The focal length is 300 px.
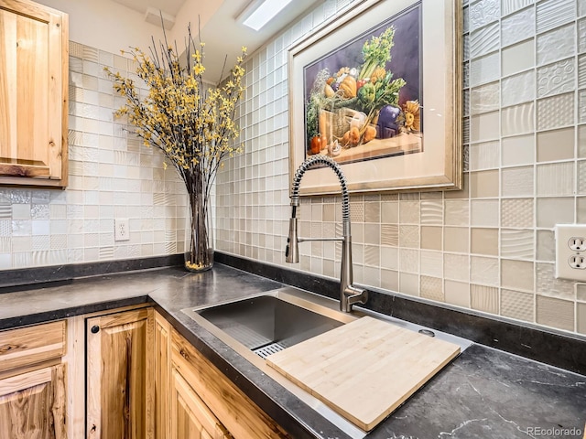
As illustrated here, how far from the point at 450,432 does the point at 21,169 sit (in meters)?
1.55

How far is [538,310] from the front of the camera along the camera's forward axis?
0.67 m

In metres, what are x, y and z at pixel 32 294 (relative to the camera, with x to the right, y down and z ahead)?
(-1.04, 0.30, 1.19)

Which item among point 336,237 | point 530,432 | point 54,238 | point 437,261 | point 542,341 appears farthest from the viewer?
point 54,238

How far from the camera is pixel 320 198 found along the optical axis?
4.02ft

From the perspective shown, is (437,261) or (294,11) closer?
(437,261)

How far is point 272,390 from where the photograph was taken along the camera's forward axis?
1.82 feet

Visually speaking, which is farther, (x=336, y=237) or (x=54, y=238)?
(x=54, y=238)

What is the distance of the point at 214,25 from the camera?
136 centimetres

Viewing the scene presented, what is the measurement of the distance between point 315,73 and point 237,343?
1032 millimetres

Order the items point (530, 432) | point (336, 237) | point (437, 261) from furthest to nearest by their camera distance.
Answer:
point (336, 237)
point (437, 261)
point (530, 432)

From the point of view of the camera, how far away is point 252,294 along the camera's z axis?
47.9 inches

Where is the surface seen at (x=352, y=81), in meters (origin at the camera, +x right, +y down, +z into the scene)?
(0.21, -0.49, 1.06)

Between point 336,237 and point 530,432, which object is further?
point 336,237

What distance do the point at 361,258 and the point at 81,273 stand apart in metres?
1.37

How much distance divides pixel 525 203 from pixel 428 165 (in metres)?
0.25

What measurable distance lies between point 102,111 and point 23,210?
61 centimetres

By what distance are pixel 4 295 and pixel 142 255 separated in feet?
1.96

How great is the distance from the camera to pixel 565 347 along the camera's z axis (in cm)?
62

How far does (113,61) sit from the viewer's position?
1.59m

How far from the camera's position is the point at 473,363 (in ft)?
2.15

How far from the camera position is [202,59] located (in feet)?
5.30

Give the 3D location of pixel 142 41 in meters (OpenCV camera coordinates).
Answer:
(-0.85, -1.01, 1.69)
